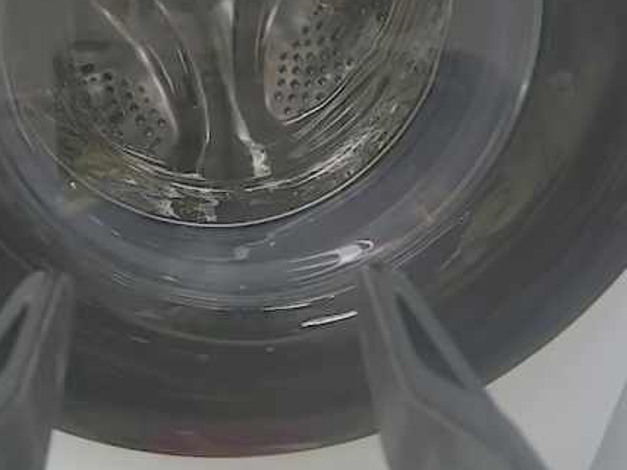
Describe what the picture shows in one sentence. A gripper's two grey fingers are in front of the round glass door of a front-loading washing machine, with a shiny perforated metal drum visible inside.
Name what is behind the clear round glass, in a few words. a perforated metal drum
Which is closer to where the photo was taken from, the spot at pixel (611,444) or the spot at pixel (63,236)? The spot at pixel (63,236).
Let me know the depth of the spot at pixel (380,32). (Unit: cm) ~44.2 centimeters.
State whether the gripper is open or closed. The gripper is open.
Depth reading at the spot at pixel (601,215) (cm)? ~42.8 centimeters.
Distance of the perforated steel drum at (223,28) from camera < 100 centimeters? Yes.
